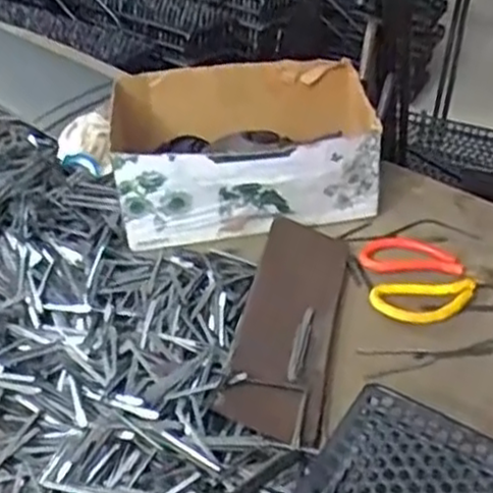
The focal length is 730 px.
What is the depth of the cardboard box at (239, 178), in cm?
83.6
